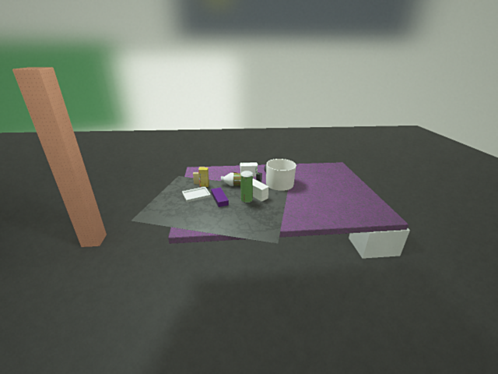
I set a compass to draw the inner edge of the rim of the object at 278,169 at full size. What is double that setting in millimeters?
137
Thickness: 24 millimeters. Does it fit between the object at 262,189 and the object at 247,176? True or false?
false
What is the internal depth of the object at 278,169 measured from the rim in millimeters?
101
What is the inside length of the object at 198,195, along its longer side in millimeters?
102
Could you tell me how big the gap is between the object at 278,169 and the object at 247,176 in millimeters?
133
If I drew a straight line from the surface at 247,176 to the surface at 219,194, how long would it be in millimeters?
165
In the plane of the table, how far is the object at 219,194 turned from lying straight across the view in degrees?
69
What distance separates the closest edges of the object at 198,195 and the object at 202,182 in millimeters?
21
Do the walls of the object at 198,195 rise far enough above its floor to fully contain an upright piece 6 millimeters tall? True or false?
true
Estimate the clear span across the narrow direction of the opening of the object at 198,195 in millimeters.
72
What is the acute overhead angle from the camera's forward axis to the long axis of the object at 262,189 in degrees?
42
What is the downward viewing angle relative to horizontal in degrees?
28
